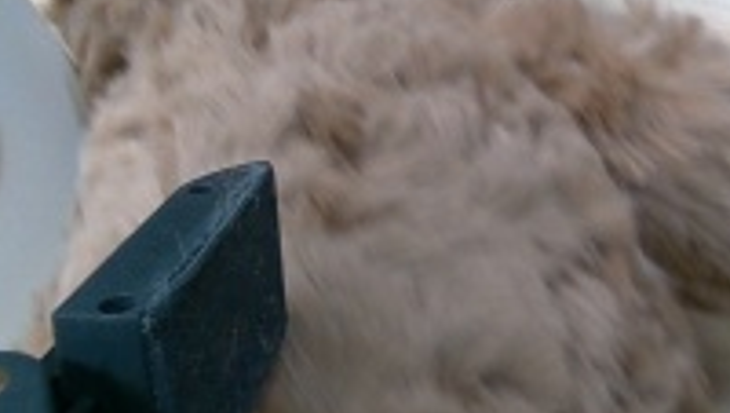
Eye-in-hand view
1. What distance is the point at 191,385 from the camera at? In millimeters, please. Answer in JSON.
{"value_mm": 76}
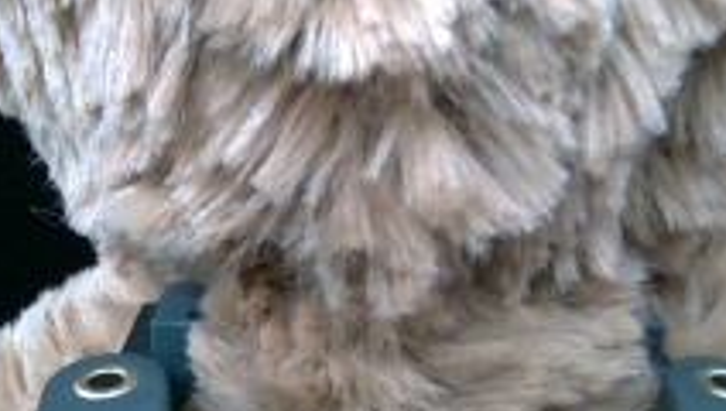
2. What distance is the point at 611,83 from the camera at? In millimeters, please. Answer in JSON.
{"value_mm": 75}
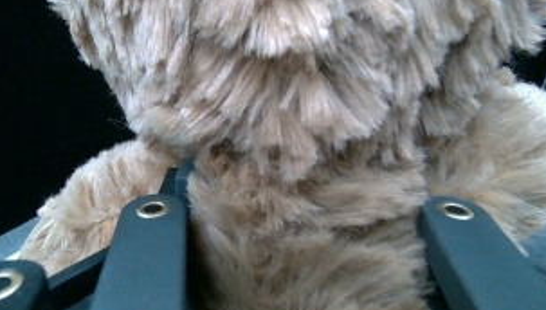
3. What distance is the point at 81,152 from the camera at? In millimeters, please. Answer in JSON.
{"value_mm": 1431}
